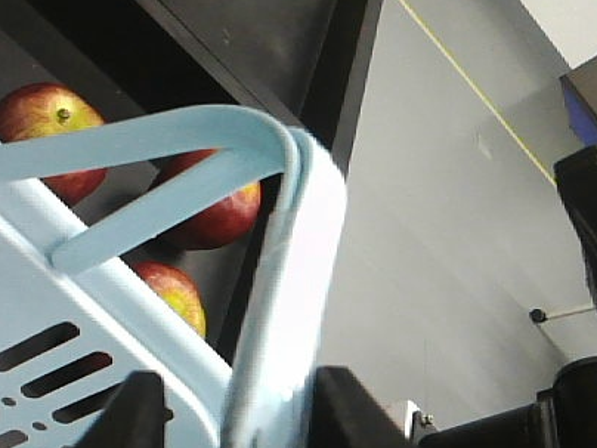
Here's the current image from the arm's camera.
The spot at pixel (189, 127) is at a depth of 6.6 inches.
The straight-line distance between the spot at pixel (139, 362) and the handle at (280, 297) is 6.1 inches.
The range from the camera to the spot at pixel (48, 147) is 7.6 inches.
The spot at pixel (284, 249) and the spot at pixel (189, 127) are 2.3 inches apart.
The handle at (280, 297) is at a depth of 4.5 inches.
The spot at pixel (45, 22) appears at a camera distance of 22.3 inches.
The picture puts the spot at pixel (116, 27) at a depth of 22.4 inches.
